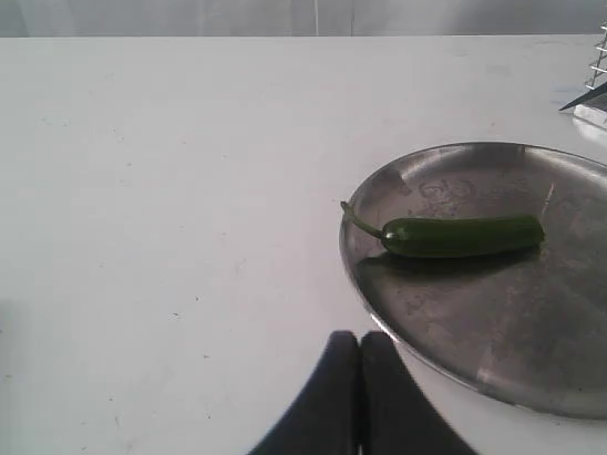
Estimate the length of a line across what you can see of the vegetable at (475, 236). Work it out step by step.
True size ≈ 12.4 cm
Endpoints: (363, 230), (542, 240)
Apparent size = √((542 - 363)² + (240 - 230)²) = 179 px
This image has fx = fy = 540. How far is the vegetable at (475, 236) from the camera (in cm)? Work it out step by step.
Depth = focal length × true size / apparent size = 540 × 12.4 / 179 = 37.4 cm
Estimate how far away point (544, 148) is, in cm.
46.1
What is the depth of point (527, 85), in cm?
60.7
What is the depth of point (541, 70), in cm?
64.5
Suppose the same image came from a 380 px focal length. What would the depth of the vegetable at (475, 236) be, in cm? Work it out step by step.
Depth = focal length × true size / apparent size = 380 × 12.4 / 179 = 26.3 cm
